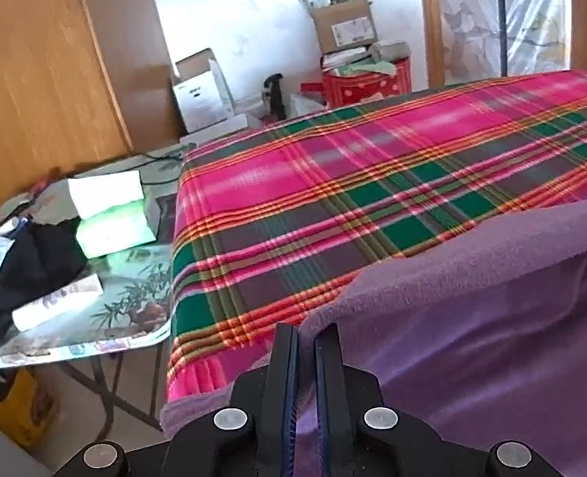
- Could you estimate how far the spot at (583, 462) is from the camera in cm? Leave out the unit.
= 16.3
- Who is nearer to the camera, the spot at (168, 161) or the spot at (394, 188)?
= spot at (394, 188)
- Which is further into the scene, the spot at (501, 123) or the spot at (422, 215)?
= spot at (501, 123)
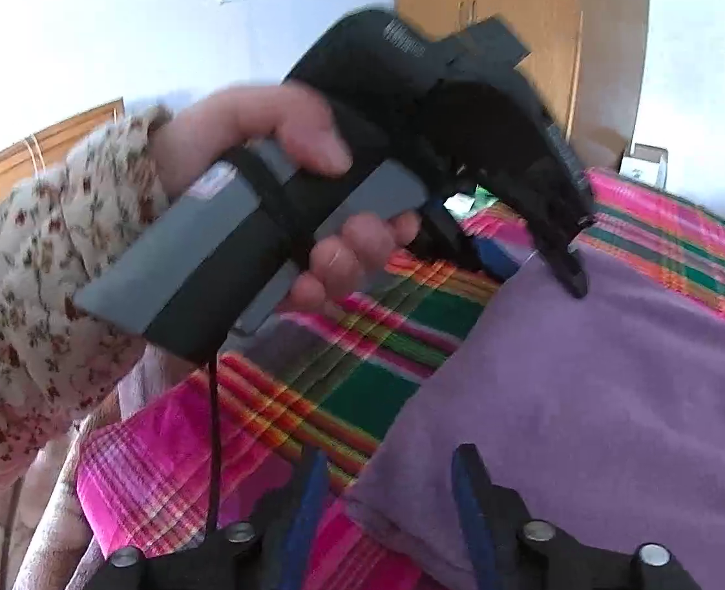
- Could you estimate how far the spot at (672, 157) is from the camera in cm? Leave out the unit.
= 109.9
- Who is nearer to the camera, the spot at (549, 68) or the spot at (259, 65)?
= spot at (549, 68)
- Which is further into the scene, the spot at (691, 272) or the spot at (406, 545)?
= spot at (691, 272)
